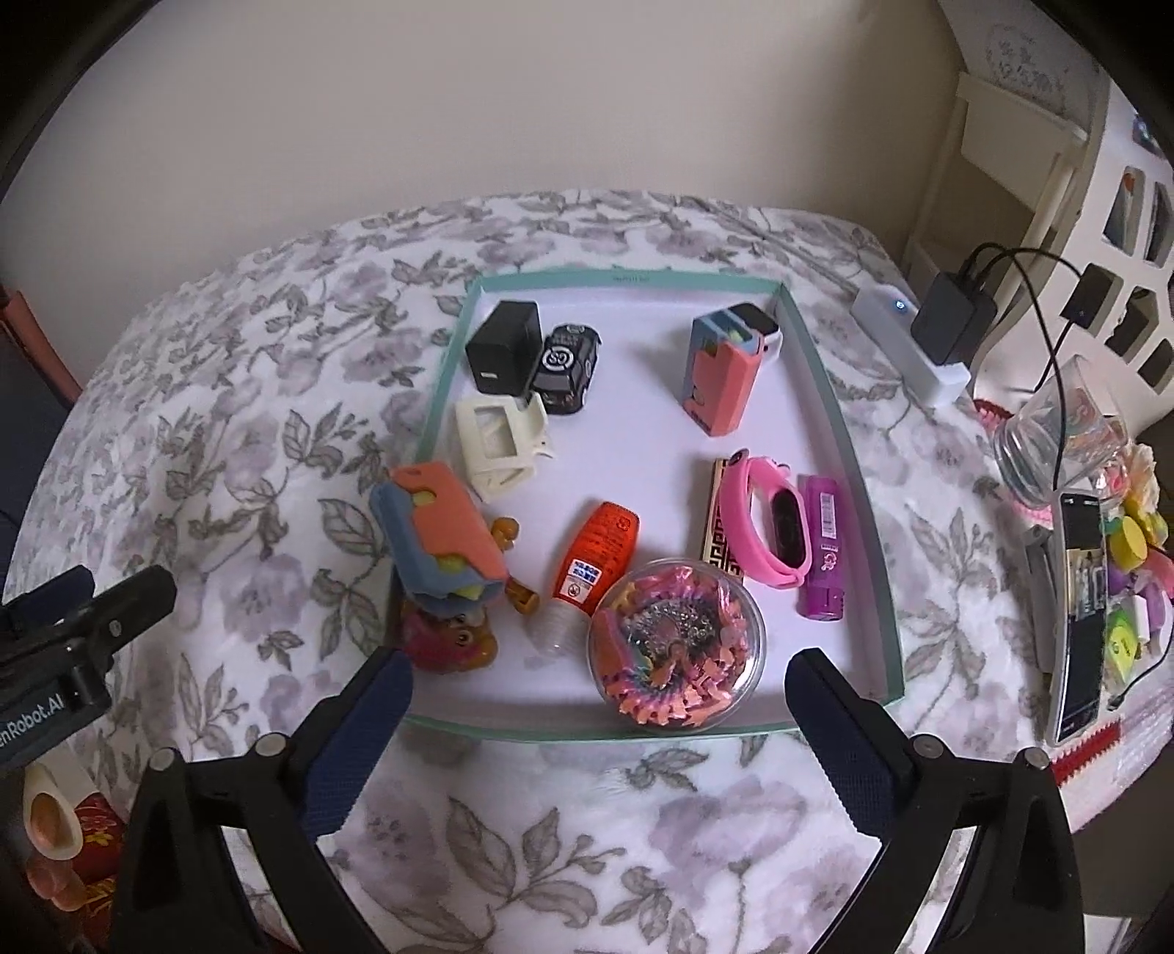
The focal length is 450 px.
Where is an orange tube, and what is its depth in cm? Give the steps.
Position in the image: (601, 551)
Edge pixels: (544, 653), (626, 508)
Size in pixels = sqrt((626 - 544)^2 + (653 - 508)^2) = 167 px
Physical size: about 7.6 cm
Depth = focal length * physical size / size in pixels = 450 * 7.6 / 167 = 20.5 cm
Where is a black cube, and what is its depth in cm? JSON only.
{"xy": [503, 349], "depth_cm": 24.0}
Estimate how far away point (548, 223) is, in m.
0.39
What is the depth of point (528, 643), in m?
0.20
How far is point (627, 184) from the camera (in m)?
0.43
